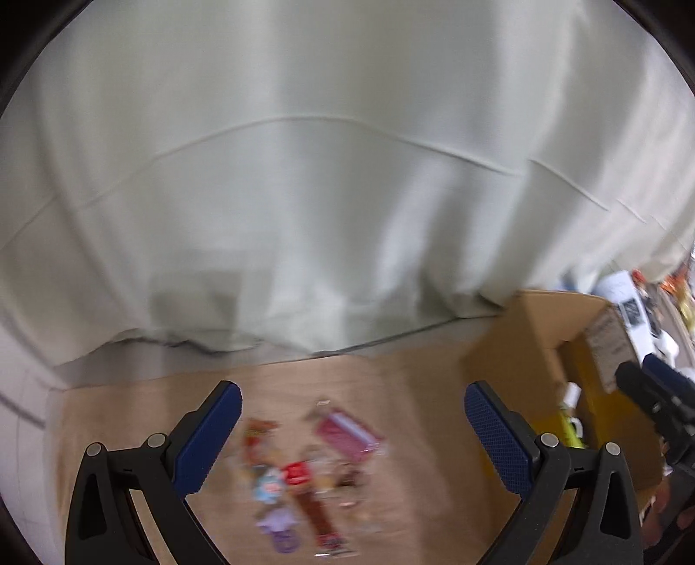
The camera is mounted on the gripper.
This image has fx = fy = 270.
- What's the depth to the surface at x=538, y=458? Round it. Spell it out.
- Two inches
- Is the surface at x=504, y=150 at a shallower depth than the surface at x=392, y=263? Return a boolean.
- True
- From the camera, how far is the surface at x=425, y=480? Round it. Spell it out.
- Eleven inches
- does the surface at x=254, y=149 sit closer to the lens than the surface at x=339, y=503 does
Return a boolean.
- True
- camera to the surface at x=295, y=477 distance pls
Round it. Spell it out.
- Eleven inches
